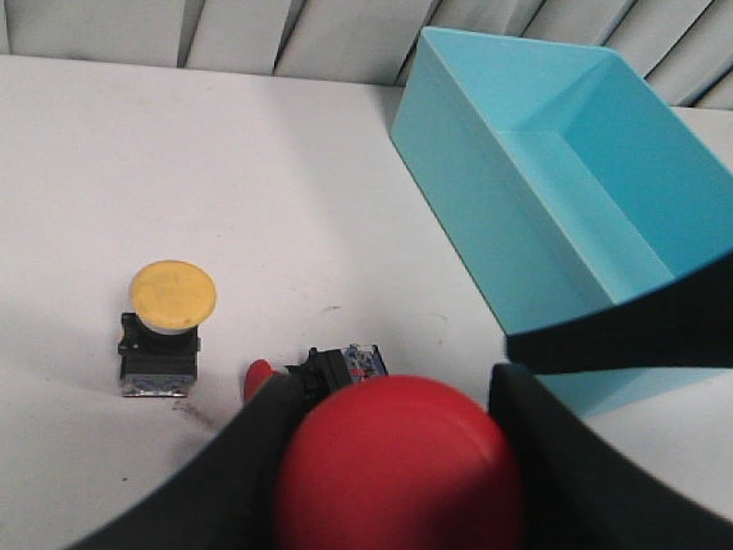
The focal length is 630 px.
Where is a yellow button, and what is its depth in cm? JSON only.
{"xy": [171, 296], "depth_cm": 27.9}
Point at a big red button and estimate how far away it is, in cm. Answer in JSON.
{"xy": [400, 489], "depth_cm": 9.1}
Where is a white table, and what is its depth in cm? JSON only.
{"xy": [194, 180], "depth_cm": 42.6}
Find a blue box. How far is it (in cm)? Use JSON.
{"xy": [577, 205], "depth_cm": 57.9}
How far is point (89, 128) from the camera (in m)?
0.416
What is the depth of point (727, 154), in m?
0.766
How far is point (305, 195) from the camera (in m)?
0.458
